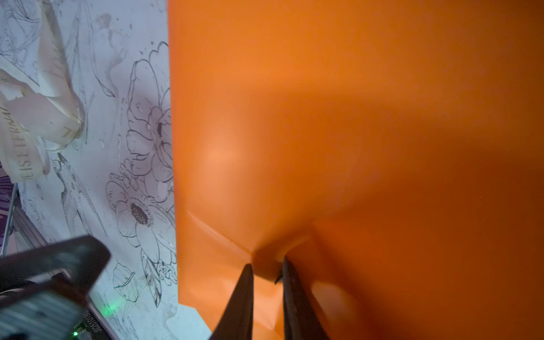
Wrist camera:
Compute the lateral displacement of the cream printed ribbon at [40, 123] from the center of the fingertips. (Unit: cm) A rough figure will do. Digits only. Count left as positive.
+18
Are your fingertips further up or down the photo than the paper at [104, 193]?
Down
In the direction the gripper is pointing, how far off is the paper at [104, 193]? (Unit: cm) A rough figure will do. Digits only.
9
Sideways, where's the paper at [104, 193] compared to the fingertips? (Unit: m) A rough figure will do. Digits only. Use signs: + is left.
+0.15
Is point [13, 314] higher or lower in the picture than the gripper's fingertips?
Lower
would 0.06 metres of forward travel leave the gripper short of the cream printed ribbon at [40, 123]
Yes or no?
Yes
